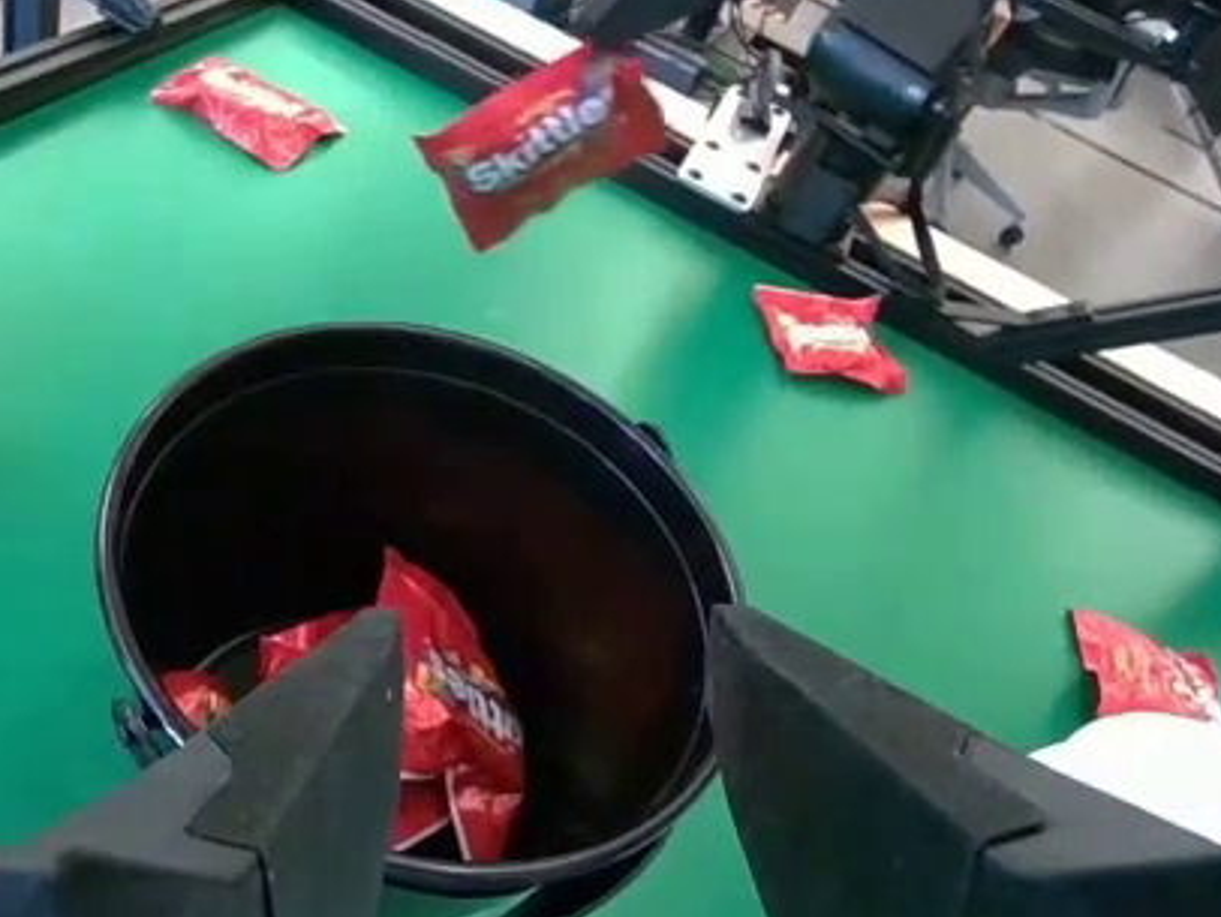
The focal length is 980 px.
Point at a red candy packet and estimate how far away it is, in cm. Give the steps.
Position in the image: (563, 127)
Edge pixels: (515, 84), (574, 186)
Span in pixels = sqrt((574 - 515)^2 + (186 - 84)^2) = 118 px
Real span ≈ 3.6 cm
Depth = focal length * real span / span in pixels = 980 * 3.6 / 118 = 29.9 cm
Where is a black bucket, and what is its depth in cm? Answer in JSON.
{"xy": [347, 443], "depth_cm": 26.8}
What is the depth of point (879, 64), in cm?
50.9
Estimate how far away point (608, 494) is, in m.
0.264
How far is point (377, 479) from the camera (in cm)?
28.0
